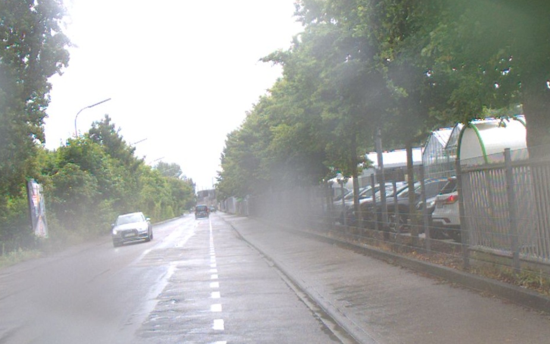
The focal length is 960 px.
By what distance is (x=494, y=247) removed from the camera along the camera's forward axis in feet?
45.9

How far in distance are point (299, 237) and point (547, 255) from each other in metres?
26.9

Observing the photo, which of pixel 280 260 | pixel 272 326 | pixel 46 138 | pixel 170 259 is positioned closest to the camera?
pixel 272 326

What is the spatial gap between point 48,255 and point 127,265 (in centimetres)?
1924

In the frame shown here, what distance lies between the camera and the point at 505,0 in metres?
12.0

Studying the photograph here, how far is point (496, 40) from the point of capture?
12407 millimetres

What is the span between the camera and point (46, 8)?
153 ft

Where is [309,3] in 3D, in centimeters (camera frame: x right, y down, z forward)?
(98, -461, 2774)

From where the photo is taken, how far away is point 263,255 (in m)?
28.9

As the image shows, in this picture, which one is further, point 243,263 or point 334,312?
point 243,263

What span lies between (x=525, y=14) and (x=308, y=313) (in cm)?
470

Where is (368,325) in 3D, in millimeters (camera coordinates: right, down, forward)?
(1110, 1736, 11321)

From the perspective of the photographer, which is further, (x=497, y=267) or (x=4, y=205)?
(x=4, y=205)

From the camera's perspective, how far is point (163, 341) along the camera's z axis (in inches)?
435

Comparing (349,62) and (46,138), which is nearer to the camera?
(349,62)

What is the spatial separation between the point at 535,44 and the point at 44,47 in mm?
36542

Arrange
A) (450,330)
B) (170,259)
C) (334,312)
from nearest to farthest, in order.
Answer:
(450,330) → (334,312) → (170,259)

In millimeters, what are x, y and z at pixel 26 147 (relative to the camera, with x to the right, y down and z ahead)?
(-11944, -1115, 46135)

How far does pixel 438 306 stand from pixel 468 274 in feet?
6.50

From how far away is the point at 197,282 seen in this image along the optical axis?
19.4m

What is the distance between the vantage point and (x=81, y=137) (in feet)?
216

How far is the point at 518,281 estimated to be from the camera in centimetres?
1215

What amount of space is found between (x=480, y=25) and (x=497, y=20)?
11.7 inches
